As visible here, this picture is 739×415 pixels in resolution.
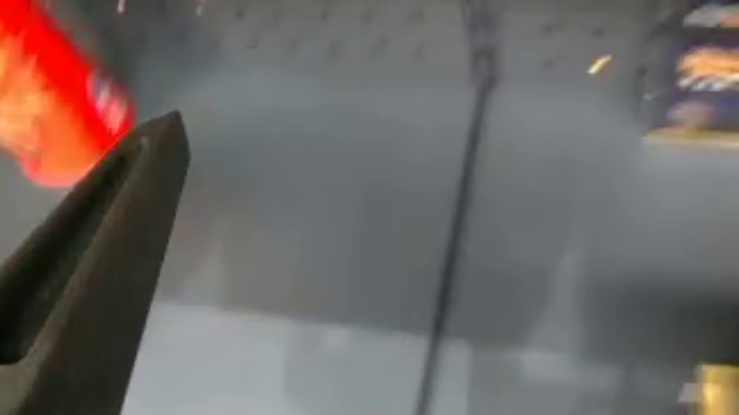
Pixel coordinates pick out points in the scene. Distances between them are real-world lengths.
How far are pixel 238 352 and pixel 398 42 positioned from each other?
19.5cm

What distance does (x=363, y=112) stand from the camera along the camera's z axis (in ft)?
1.483

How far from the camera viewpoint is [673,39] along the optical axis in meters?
0.333

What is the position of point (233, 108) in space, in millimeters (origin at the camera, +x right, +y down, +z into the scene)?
(-84, -63, 473)

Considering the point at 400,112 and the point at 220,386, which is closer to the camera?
the point at 220,386

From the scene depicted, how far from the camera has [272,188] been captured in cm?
43.1

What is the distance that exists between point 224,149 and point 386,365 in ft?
0.574

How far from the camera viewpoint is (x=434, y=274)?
37.9 centimetres

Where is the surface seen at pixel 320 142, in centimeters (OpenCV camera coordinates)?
(-2.8, -3.9, 44.5)

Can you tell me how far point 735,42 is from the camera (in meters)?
0.323

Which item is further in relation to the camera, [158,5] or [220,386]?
[158,5]

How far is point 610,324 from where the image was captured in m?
0.345

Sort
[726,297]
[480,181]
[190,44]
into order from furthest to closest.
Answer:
[190,44] → [480,181] → [726,297]

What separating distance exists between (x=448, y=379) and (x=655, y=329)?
99 mm

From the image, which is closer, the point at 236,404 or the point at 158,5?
the point at 236,404

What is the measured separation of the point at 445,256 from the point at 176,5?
228mm

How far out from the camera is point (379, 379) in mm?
353

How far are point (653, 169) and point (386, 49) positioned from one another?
16.9 centimetres

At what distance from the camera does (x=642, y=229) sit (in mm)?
371

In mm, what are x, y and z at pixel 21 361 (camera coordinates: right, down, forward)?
(-35, 15, 79)

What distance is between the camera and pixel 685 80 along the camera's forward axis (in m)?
0.355

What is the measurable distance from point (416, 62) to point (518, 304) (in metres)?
0.163

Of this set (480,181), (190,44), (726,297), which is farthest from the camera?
(190,44)
